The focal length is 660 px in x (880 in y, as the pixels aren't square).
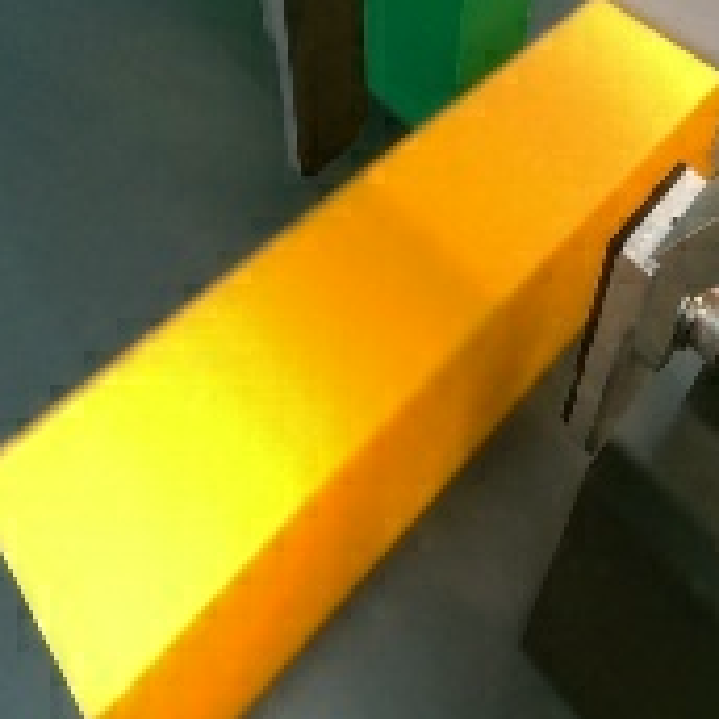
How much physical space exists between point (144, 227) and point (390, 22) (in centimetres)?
8.1

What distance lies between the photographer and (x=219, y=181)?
0.190 meters

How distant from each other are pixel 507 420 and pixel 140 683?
0.092 meters

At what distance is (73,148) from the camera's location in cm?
19.7

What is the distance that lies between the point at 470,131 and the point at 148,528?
3.52 inches

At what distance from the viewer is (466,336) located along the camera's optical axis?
0.113 meters

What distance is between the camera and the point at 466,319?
0.115 metres

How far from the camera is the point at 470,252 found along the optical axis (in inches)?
4.84

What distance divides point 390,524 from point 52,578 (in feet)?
0.197

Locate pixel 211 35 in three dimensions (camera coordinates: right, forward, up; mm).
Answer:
(-49, 225, 81)

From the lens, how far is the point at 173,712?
97mm

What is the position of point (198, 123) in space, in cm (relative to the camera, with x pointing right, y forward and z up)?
(-4.8, 20.2, 5.3)

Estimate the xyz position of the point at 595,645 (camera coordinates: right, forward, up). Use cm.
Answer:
(3.8, 10.2, -3.5)

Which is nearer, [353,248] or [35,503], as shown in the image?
[35,503]

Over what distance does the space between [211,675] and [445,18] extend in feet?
0.436

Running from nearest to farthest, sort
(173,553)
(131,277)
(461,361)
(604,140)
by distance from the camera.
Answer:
(173,553) < (461,361) < (604,140) < (131,277)

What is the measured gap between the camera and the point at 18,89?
21.0cm

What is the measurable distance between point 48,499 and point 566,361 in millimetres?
114

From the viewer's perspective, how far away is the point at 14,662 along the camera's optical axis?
0.408 ft

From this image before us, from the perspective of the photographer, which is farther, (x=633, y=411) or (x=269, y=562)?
(x=633, y=411)

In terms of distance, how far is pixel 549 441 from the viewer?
0.147 metres

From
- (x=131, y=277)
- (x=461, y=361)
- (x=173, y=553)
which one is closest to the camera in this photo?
(x=173, y=553)

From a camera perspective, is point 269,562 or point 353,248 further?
point 353,248
